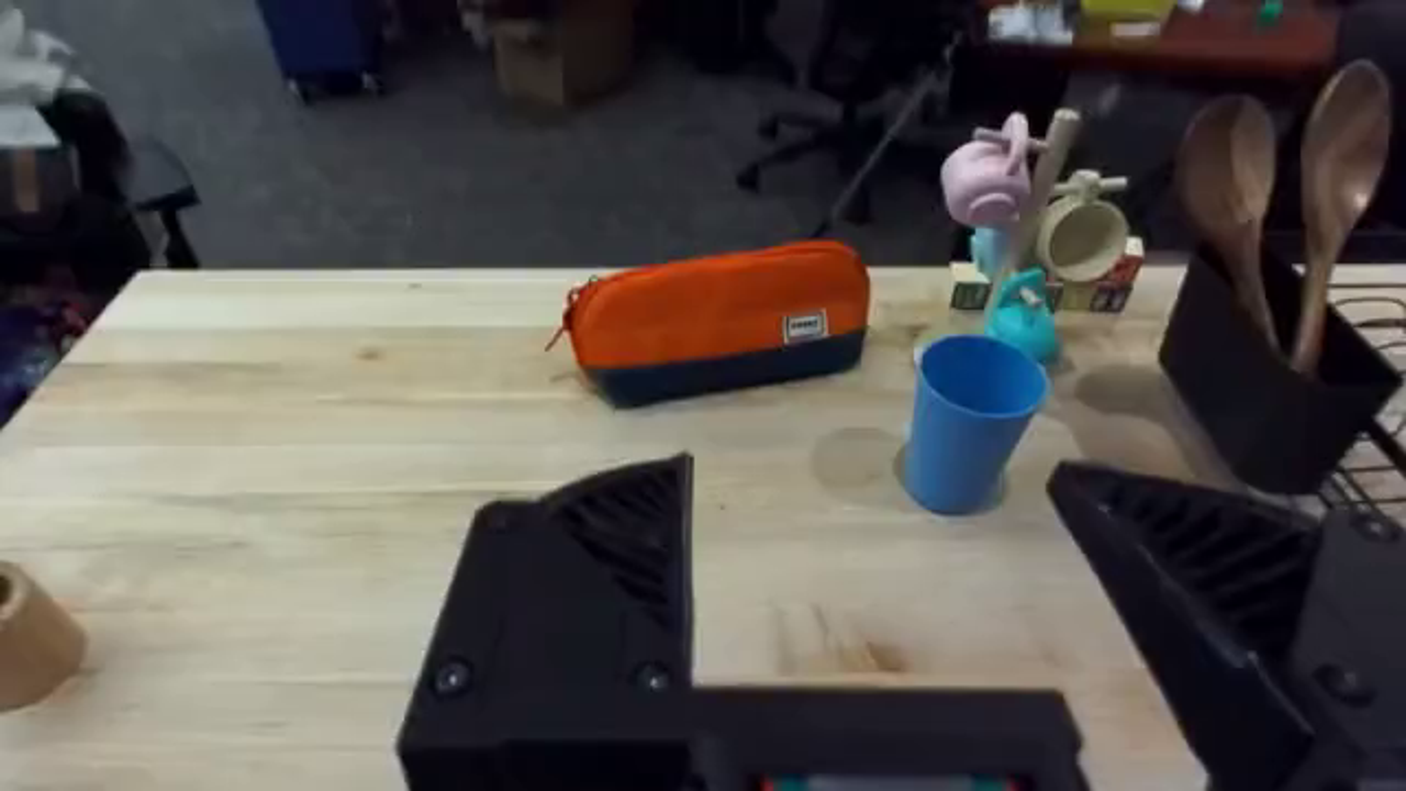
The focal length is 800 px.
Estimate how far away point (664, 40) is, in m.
3.79
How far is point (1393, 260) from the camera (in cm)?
148.9
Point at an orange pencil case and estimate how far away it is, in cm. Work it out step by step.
Position in the image: (715, 324)
Edge pixels: (572, 348), (869, 297)
Apparent span = sqrt((869 - 572)^2 + (348 - 297)^2) = 301 px
True span ≈ 23.0 cm
Distance from the camera = focal length * true span / apparent span = 800 * 23.0 / 301 = 61.1 cm
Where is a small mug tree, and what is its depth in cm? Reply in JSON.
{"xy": [1022, 220], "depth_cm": 55.4}
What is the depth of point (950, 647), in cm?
46.4
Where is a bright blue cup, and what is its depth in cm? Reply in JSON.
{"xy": [965, 422], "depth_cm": 46.3}
